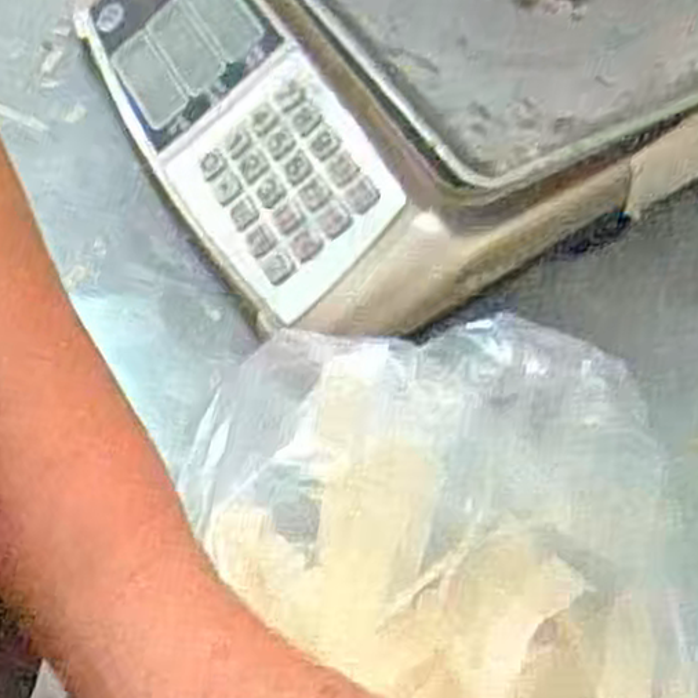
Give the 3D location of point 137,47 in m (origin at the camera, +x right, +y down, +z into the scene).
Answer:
(-0.133, -0.190, 0.675)

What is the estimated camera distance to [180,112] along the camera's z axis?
0.66 m

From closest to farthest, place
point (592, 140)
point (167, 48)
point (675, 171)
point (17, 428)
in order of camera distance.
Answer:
point (17, 428)
point (592, 140)
point (675, 171)
point (167, 48)

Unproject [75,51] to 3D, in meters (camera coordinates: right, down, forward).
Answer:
(-0.183, -0.198, 0.712)

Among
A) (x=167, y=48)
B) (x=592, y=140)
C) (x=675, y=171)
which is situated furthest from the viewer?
(x=167, y=48)

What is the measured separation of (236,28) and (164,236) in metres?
0.13

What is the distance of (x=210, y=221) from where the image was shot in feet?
2.02

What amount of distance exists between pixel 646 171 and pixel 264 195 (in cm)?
20.4

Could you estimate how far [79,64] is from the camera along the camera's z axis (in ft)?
2.32

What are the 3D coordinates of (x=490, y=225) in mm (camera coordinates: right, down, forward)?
(71, -62, 556)

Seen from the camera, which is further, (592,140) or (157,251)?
(157,251)

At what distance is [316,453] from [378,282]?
0.705 feet

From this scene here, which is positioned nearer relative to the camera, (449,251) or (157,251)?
(449,251)

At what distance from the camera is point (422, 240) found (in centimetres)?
56.2

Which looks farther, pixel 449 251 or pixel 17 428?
pixel 449 251

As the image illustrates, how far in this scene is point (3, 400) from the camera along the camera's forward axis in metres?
0.24

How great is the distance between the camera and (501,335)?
1.456 ft

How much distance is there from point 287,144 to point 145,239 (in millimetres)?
114

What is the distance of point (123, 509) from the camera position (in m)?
0.24

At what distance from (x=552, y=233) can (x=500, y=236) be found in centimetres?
3.8

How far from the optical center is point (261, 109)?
2.015 ft

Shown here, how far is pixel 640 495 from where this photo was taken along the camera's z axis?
0.47 meters

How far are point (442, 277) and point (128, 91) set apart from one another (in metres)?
0.25
